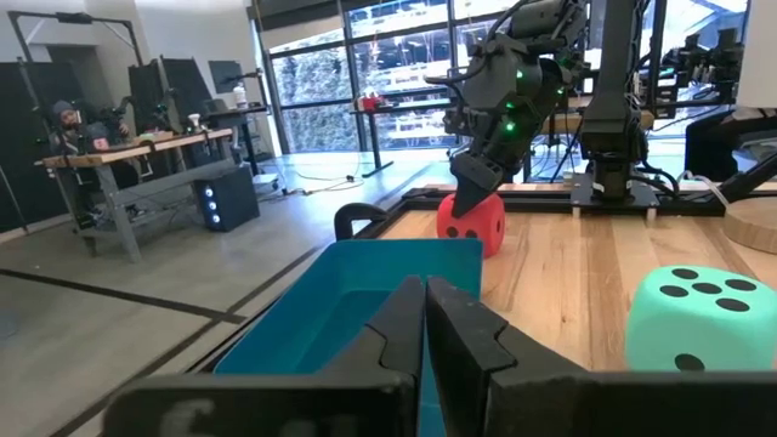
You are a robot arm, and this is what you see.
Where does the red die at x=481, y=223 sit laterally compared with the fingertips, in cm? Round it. Maybe 11 cm to the right.
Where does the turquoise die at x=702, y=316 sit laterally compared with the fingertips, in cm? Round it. Maybe 20 cm to the right.
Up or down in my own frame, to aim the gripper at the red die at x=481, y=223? In the gripper's frame, pointing straight at the red die at x=481, y=223 requires the gripper to move down.
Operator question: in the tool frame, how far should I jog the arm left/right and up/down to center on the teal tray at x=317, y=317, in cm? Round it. Shift 9 cm to the left and 19 cm down.
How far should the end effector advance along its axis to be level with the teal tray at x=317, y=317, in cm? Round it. About 27 cm, forward only.
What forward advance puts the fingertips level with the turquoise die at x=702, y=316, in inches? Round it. I'd say 5 in.
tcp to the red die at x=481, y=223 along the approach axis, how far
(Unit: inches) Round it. Approx. 16 in.
